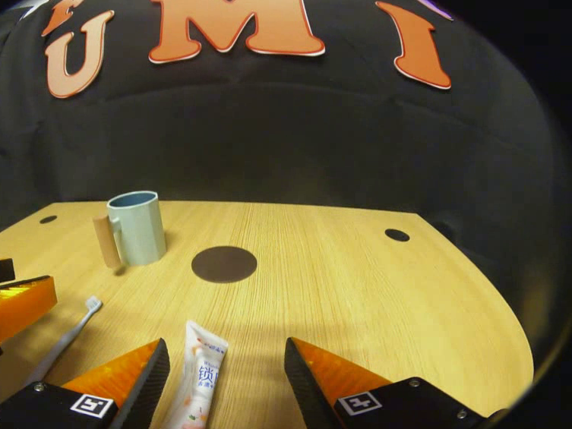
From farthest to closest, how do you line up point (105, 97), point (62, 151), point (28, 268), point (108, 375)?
1. point (62, 151)
2. point (105, 97)
3. point (28, 268)
4. point (108, 375)

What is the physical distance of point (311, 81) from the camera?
0.405 m

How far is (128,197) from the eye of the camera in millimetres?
310

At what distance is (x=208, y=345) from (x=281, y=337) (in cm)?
7.4

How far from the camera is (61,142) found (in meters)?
0.442

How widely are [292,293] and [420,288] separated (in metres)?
0.188

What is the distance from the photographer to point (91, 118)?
422 millimetres

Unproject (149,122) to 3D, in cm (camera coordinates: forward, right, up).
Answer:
(44.4, -28.4, 24.5)

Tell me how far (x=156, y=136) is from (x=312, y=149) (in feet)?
1.113

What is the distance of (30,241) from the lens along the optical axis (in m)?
0.308

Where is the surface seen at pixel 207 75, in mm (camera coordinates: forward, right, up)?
(398, -131, 324)

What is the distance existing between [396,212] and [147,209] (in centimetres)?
52.0

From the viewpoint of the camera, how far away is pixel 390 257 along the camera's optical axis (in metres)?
0.368

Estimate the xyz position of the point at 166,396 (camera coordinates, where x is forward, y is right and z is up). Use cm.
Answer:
(12.5, -8.5, -16.8)

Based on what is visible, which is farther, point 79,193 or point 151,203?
point 79,193

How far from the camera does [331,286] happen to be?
29.3cm

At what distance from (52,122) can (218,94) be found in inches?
20.69

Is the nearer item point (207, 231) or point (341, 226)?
point (207, 231)

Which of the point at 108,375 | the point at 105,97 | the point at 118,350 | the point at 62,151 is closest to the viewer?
the point at 108,375

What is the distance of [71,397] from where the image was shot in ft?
0.116

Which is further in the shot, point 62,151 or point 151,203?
point 62,151

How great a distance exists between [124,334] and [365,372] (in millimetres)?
230

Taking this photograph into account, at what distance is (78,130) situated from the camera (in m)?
0.432
